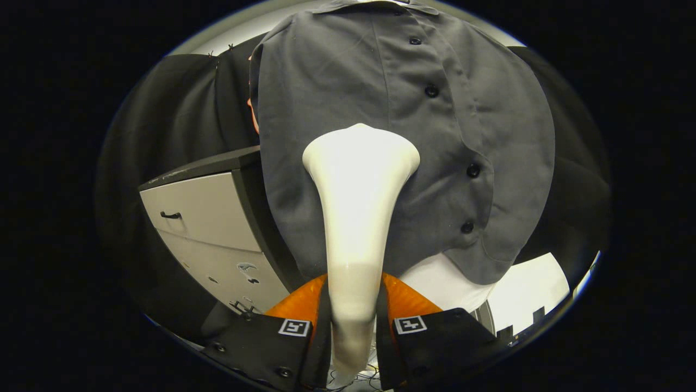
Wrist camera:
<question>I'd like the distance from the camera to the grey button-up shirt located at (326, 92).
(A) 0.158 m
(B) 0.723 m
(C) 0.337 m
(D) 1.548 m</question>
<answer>(A) 0.158 m</answer>
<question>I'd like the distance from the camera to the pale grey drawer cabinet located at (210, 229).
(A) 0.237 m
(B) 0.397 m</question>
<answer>(A) 0.237 m</answer>
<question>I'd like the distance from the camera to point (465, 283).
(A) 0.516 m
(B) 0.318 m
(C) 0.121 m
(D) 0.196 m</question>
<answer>(D) 0.196 m</answer>
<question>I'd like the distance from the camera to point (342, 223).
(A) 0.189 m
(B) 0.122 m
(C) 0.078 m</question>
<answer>(B) 0.122 m</answer>
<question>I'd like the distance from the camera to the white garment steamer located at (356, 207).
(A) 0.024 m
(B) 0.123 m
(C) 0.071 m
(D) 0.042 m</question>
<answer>(B) 0.123 m</answer>
